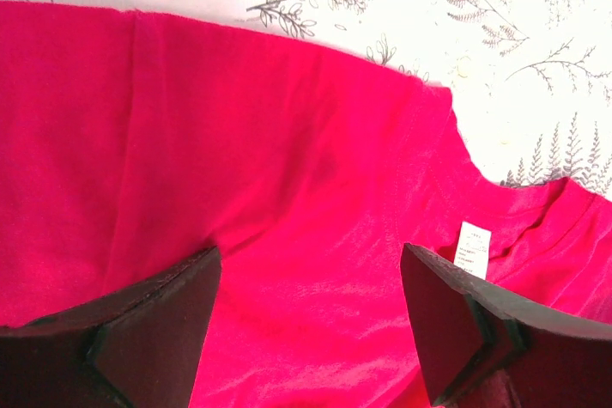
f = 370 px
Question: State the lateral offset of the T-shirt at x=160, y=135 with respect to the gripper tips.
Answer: left 0.05 m

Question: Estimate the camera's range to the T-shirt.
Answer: 0.12 m

